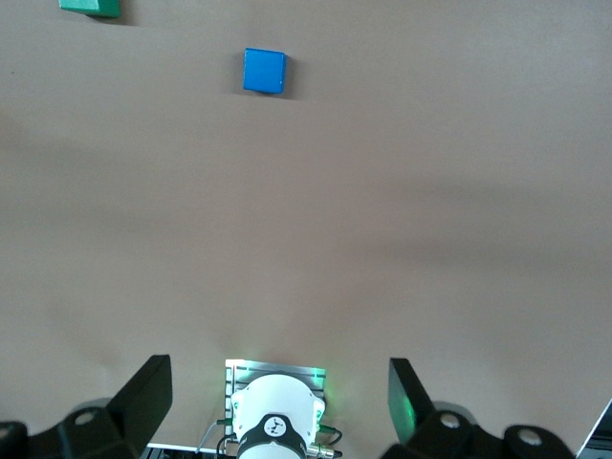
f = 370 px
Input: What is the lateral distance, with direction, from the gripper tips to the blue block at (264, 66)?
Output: 1.7 in left or so.
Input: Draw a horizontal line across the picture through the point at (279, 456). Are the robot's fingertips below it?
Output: No.
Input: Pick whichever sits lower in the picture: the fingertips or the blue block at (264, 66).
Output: The fingertips are lower in the picture.
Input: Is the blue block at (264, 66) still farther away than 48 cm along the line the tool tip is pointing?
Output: no
